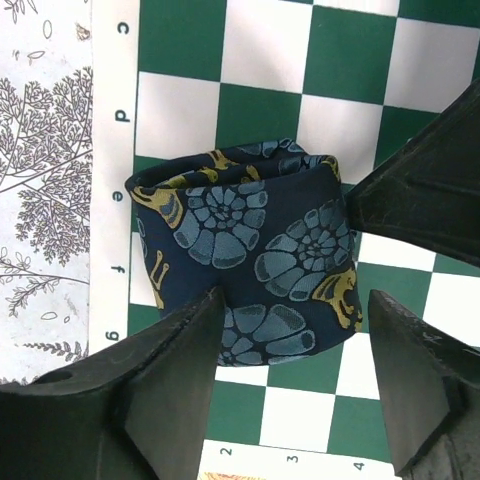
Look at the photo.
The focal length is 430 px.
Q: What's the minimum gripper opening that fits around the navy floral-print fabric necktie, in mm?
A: I'd say 71 mm.
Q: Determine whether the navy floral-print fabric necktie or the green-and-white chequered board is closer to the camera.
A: The nearer one is the navy floral-print fabric necktie.
